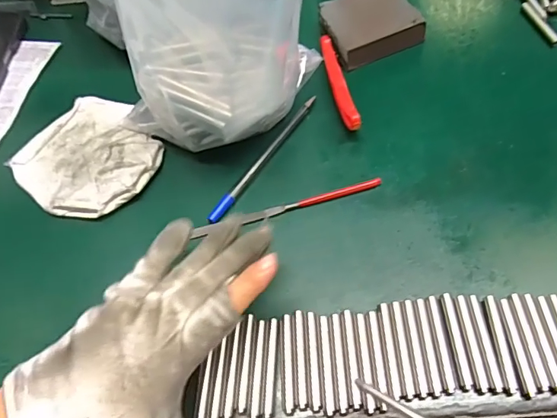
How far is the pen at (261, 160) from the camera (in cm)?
37.3
